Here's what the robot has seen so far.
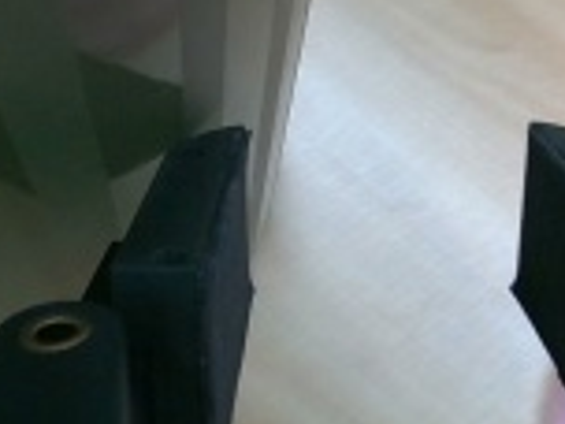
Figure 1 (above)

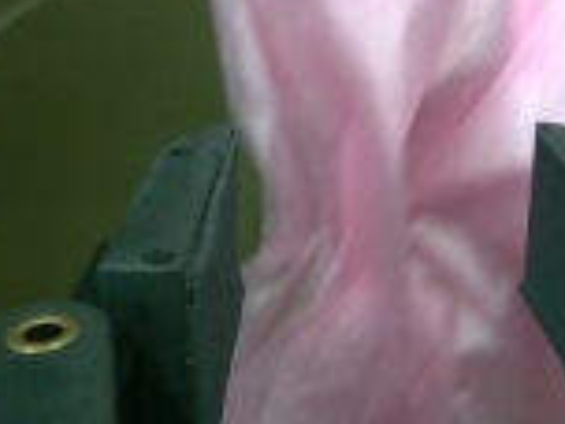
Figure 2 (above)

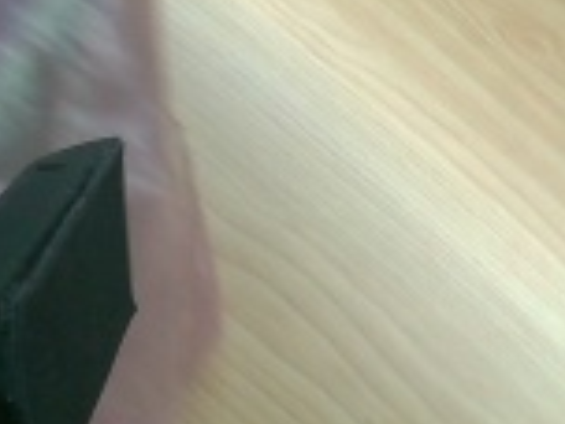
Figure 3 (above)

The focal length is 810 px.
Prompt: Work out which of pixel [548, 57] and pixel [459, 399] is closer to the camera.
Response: pixel [459, 399]

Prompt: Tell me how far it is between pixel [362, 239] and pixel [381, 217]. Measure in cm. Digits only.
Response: 1.4

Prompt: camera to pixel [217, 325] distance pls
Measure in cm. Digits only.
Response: 33.2

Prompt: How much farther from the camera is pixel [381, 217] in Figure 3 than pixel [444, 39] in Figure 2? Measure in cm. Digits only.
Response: 23.9

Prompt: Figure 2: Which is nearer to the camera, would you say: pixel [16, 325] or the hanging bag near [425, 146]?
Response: pixel [16, 325]

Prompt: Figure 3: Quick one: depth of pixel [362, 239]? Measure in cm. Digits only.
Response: 35.0

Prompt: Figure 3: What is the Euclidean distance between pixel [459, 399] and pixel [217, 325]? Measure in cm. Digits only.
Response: 10.2

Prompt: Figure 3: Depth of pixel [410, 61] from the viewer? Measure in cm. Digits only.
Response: 38.3

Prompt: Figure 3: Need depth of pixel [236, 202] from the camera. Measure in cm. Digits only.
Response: 35.0

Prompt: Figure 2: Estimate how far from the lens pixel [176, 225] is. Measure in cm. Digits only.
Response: 7.9

